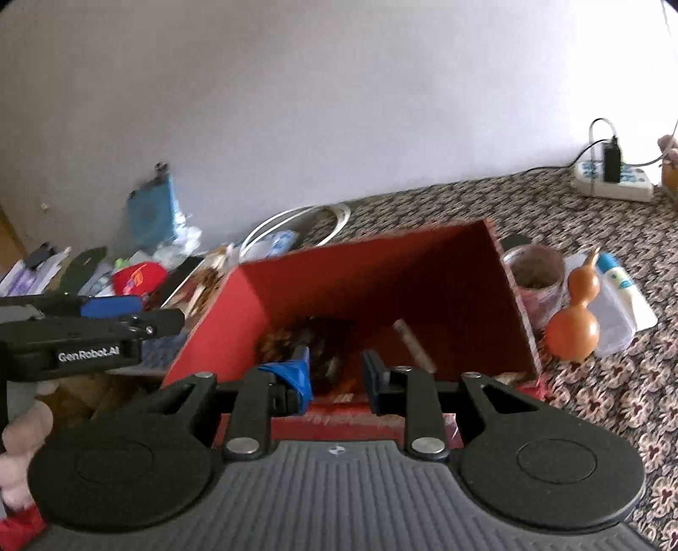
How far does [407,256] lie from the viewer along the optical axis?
32.5 centimetres

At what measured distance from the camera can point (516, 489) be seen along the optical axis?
39mm

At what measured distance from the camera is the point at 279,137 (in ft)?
2.212

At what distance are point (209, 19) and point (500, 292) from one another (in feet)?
2.583

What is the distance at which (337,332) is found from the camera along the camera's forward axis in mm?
381

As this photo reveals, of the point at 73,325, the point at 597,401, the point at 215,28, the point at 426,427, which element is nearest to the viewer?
the point at 426,427

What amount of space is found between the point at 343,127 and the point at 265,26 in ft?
0.973

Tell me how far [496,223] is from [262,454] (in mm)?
524

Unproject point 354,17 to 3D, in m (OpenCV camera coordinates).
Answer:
(0.031, -0.507, 0.466)

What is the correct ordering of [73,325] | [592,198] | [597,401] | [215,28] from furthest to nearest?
[215,28] → [592,198] → [597,401] → [73,325]

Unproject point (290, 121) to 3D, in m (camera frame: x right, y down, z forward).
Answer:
(-0.109, -0.347, 0.645)

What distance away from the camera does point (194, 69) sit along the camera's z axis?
589mm

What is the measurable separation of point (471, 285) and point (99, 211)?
1.295 meters

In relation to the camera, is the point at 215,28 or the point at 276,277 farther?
the point at 215,28

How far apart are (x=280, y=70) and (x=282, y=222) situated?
1.227 ft

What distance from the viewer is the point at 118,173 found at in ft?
2.740

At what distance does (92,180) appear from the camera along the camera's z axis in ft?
2.904

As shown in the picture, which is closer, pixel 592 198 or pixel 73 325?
pixel 73 325

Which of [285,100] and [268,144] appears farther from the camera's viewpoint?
[268,144]

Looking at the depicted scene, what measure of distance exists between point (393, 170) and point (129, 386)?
1214 mm

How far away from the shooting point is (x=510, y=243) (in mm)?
417

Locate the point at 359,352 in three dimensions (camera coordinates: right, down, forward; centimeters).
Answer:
(2.4, 8.9, 36.5)

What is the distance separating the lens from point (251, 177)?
758 millimetres
